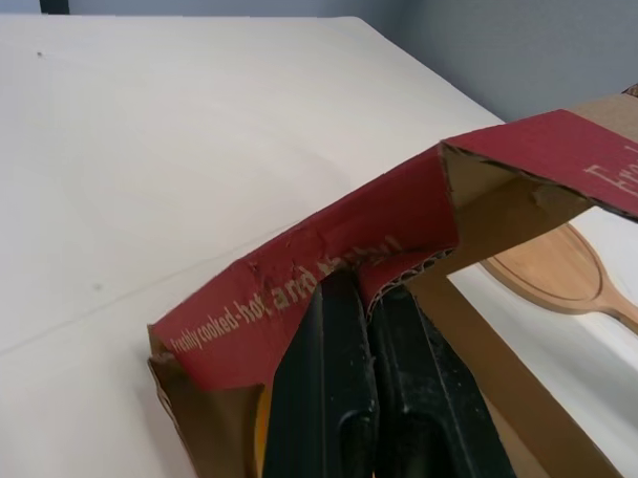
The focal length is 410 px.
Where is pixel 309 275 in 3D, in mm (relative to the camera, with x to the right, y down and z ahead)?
(-2, 9, 104)

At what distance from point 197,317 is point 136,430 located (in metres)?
0.11

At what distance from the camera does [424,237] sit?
7.9 cm

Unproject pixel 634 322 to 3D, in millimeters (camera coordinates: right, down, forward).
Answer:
(336, 89, 436)

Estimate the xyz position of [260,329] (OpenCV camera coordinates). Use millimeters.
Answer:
(-18, 28, 128)

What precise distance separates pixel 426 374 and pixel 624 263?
0.59 metres

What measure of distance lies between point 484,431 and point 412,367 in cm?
1.3

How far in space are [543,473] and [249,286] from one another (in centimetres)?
27.1

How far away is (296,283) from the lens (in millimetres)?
108

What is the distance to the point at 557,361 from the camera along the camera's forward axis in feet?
1.21

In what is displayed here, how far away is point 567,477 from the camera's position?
0.897 feet

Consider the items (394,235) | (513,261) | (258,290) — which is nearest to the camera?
(394,235)

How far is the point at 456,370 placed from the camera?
0.06m

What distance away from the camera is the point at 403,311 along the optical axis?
7.1 cm

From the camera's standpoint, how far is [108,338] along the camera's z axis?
25.9 centimetres

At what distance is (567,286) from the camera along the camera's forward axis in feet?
1.45

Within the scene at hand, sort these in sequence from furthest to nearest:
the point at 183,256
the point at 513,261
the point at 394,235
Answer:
1. the point at 513,261
2. the point at 183,256
3. the point at 394,235

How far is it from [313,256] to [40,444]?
0.675 ft

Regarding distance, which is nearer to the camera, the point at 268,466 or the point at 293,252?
the point at 268,466

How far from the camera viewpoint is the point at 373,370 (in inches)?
2.50

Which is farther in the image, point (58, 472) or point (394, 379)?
point (58, 472)

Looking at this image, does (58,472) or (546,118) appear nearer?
(546,118)

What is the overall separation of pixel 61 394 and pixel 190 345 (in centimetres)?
9.7
